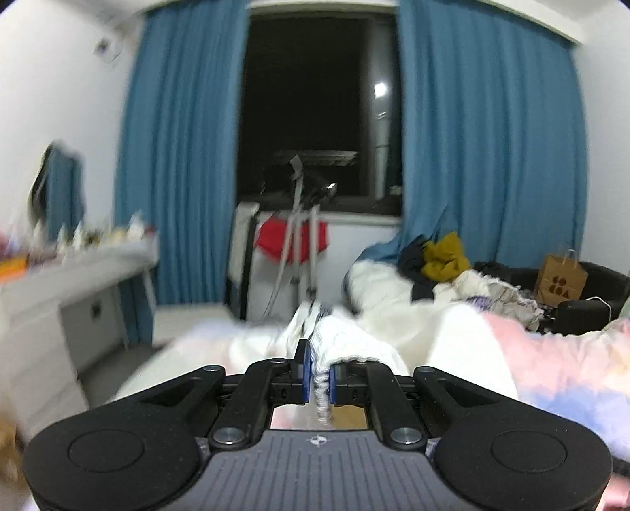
Locate the brown paper bag with one point. It may not be in the frame, in which case answer 'None'. x=559, y=281
